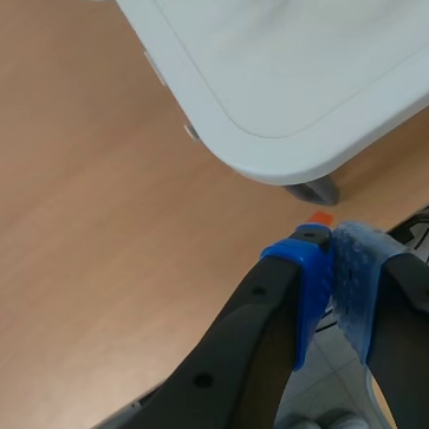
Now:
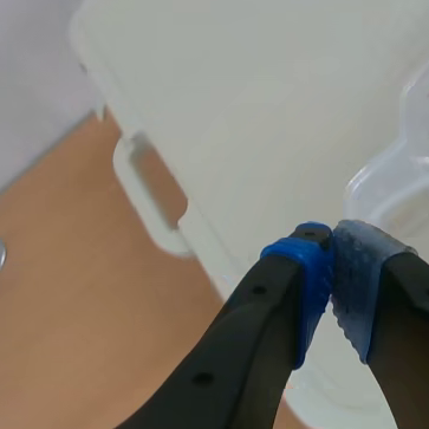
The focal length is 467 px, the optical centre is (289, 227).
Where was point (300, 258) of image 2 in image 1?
on the gripper
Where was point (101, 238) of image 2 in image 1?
[21, 25]
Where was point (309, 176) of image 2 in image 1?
out of view
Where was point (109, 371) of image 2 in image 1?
[37, 165]
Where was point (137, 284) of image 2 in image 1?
[64, 76]
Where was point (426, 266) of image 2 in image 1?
on the gripper
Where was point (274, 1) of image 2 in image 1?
out of view
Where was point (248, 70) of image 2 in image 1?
out of view
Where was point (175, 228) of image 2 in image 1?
out of view
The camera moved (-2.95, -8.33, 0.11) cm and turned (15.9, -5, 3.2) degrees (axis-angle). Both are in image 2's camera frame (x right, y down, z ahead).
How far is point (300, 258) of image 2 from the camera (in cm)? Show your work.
Same point in image 1: it moves with the camera, so can't triangulate
Depth ≈ 11.0 cm
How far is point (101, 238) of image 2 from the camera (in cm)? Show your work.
Same point in image 1: (21, 25)
Lens distortion: too large to triangulate
Depth ≈ 67.9 cm
